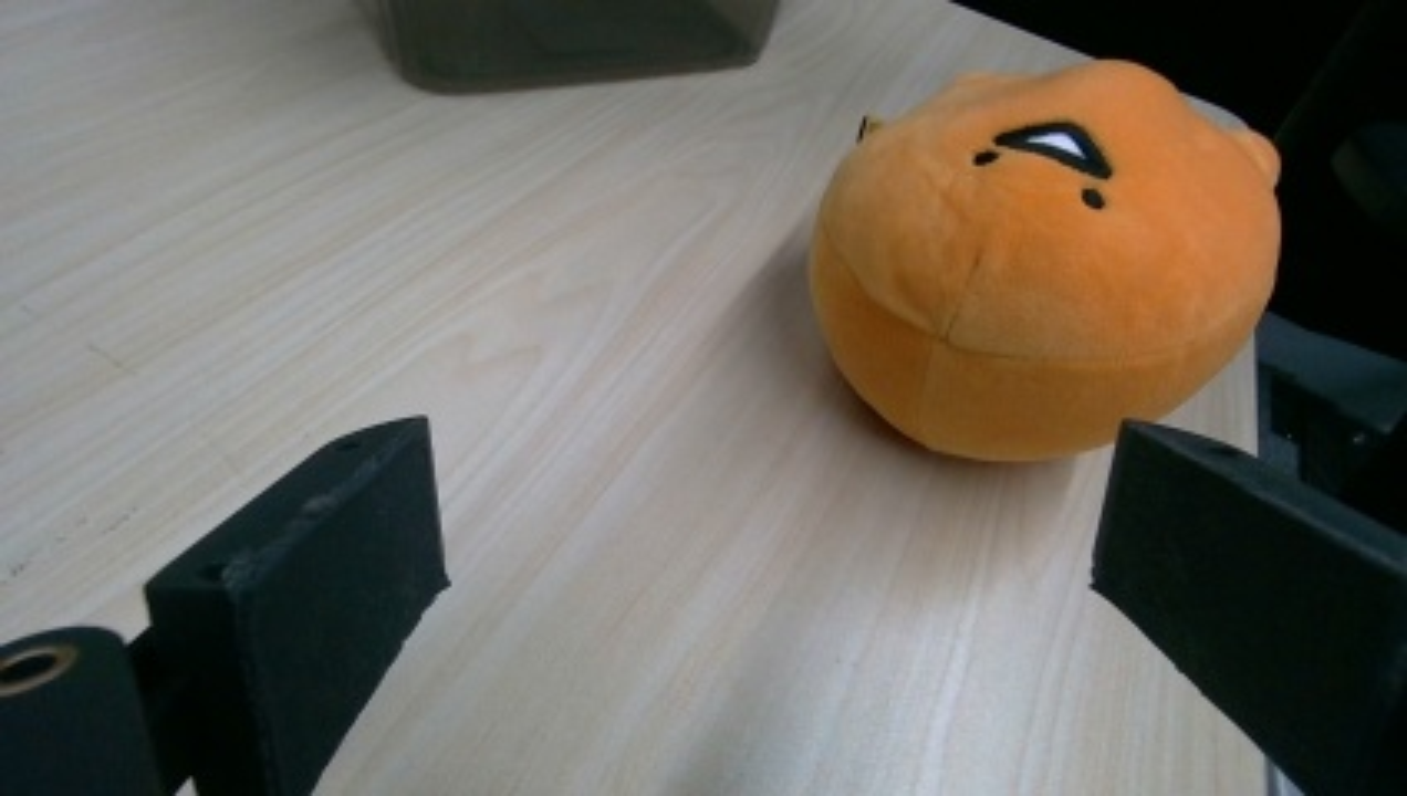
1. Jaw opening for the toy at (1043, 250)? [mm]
My estimate is 118 mm.
